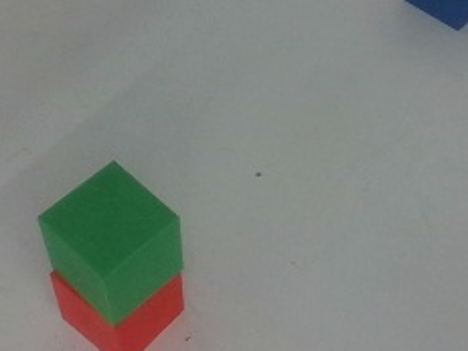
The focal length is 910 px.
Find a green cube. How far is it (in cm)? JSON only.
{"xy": [108, 226], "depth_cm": 44.6}
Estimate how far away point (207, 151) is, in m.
0.599
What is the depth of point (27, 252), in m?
0.558
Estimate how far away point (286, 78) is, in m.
0.634
